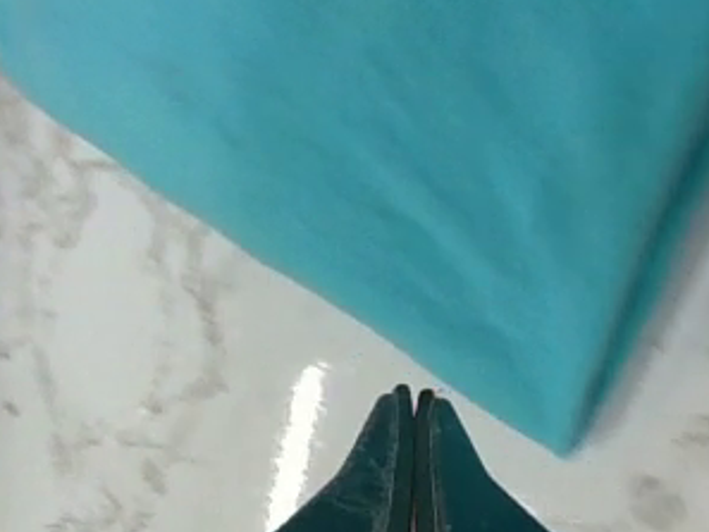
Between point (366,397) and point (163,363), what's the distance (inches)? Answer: Roughly 3.5 in in a straight line.
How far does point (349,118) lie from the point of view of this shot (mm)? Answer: It's 198 mm away.
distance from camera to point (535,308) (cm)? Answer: 18.8 cm or so.
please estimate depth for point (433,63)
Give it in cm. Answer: It's 18.4 cm away.
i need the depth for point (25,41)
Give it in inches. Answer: I'd say 10.5 in.
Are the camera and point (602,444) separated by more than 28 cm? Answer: Nope.
